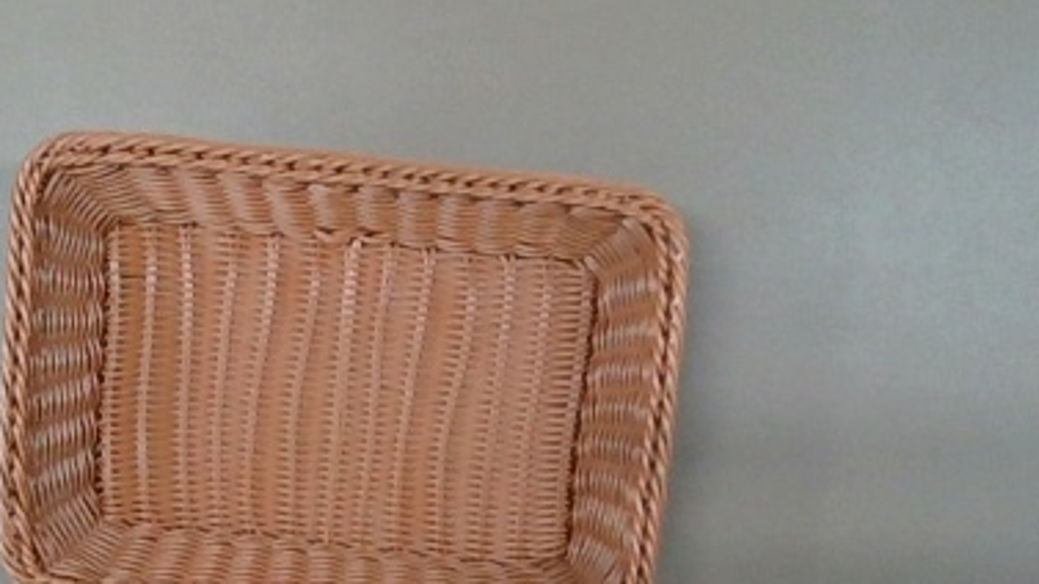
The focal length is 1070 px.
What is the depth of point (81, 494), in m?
0.605
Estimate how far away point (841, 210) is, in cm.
59.0
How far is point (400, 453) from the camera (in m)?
0.609
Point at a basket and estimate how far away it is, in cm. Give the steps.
Pixel: (326, 392)
Opposite edges: (3, 359), (672, 428)
Apparent span = sqrt((672 - 3)^2 + (428 - 359)^2) = 673 px
Physical span ≈ 34.6 cm
Distance = focal length * physical span / apparent span = 1070 * 34.6 / 673 = 55.0 cm
